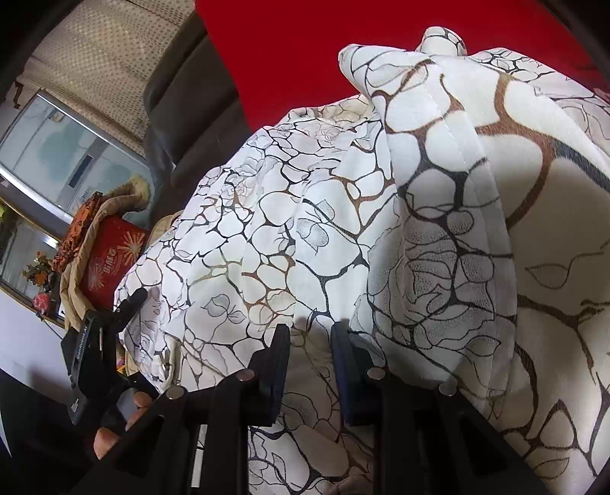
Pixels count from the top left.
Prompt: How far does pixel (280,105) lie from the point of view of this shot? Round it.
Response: 35 centimeters

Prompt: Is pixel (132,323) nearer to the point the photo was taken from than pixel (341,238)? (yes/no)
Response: No

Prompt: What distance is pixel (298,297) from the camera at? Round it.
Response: 14 centimeters

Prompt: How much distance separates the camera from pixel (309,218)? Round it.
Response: 13 centimeters

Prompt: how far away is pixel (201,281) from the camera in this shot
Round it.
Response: 17 centimeters

